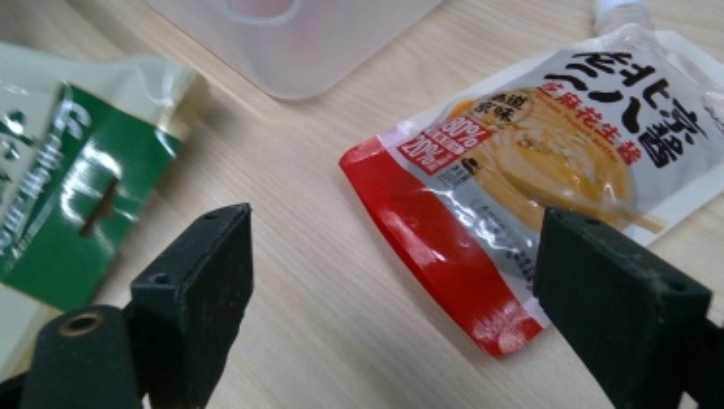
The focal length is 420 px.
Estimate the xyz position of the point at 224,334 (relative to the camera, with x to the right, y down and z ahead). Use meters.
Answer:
(-0.026, 0.025, 0.079)

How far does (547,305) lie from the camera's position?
94 millimetres

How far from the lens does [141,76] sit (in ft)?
0.527

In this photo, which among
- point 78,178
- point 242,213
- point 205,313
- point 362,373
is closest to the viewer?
point 205,313

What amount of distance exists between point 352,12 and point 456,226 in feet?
0.307

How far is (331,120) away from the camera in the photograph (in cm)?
18.7

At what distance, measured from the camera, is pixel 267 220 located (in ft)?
0.535

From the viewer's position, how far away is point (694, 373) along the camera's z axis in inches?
2.53

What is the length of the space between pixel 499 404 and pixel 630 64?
144 mm

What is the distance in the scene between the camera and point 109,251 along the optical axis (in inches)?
5.95

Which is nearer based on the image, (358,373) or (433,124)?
(358,373)

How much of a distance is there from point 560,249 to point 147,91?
15.3cm

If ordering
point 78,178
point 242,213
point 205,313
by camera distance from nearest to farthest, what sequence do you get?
point 205,313 < point 242,213 < point 78,178

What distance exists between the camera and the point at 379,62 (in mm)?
204

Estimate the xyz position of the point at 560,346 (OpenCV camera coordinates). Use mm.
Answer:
(63, 45, 135)

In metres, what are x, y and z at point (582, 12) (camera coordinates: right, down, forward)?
(0.113, -0.099, 0.215)

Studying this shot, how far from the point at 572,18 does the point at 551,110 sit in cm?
8.7

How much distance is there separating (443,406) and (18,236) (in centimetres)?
16.3

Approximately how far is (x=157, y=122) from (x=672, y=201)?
193 mm

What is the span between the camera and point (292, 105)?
0.634 feet

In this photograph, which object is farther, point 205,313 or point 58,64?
point 58,64

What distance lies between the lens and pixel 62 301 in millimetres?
148

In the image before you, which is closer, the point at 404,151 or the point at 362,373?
the point at 362,373
